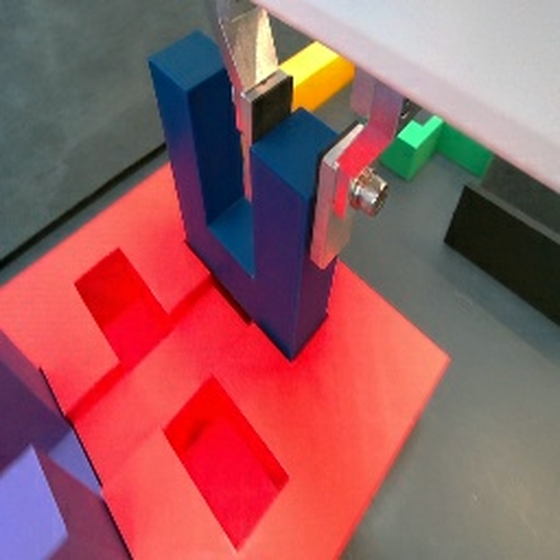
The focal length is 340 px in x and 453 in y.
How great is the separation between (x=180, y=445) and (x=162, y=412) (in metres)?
0.026

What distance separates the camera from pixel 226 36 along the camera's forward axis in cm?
11.8

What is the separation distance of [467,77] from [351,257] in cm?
24.1

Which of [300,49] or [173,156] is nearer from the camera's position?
[173,156]

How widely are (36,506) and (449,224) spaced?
30.6 cm

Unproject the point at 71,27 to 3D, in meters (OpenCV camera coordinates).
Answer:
(-0.196, -0.186, 0.329)

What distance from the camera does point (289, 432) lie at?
0.575 ft

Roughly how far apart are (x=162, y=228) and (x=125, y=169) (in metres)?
0.158

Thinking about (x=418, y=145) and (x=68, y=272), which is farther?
(x=418, y=145)

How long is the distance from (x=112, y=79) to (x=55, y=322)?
0.224m

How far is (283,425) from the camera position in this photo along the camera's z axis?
177mm

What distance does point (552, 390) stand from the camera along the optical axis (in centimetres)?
23.6

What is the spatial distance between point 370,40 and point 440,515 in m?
0.209

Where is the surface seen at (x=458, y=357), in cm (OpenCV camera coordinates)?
(13.6, 4.2, 25.0)

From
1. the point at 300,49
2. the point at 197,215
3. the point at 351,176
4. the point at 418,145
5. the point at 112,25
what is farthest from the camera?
the point at 300,49

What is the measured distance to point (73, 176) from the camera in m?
0.331

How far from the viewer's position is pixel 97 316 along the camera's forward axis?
0.250 meters

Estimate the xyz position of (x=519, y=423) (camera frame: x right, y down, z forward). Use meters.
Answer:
(0.164, 0.071, 0.226)

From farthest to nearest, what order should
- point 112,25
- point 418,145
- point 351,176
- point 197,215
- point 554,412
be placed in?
1. point 112,25
2. point 418,145
3. point 554,412
4. point 197,215
5. point 351,176

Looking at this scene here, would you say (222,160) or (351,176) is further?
(222,160)

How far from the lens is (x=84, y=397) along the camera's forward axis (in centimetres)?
18.9

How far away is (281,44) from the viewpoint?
452mm

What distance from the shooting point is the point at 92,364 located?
7.75 inches
